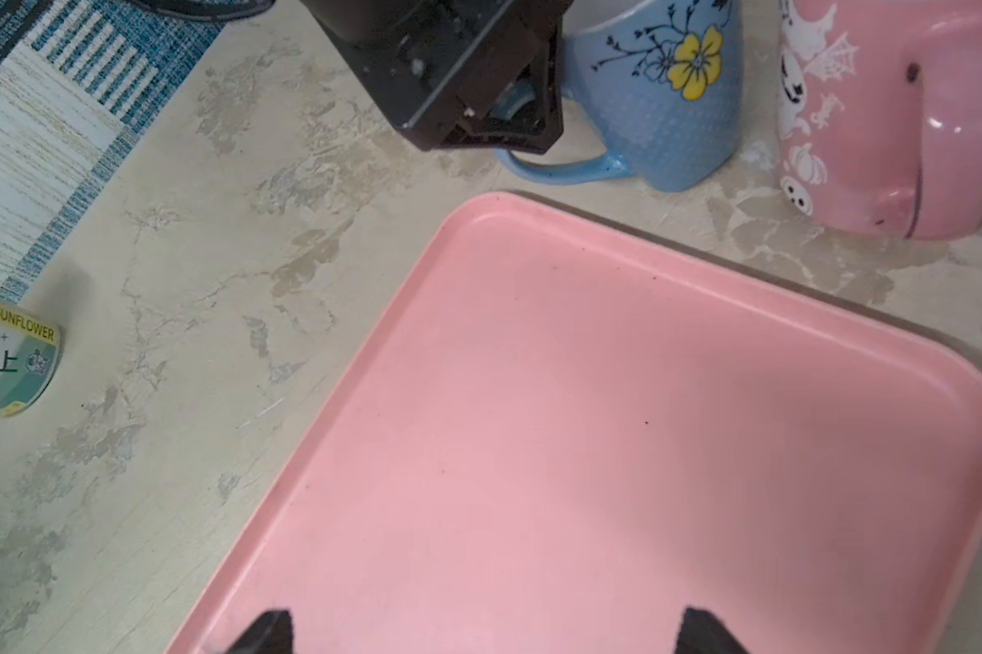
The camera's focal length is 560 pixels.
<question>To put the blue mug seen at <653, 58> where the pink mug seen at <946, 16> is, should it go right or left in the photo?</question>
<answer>right</answer>
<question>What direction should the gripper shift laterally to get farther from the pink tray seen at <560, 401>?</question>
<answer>left</answer>
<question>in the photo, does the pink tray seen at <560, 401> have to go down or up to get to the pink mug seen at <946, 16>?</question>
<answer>up</answer>
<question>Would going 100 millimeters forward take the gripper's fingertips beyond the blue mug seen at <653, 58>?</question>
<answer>no</answer>
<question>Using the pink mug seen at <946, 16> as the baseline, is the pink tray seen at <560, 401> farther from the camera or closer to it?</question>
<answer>farther</answer>
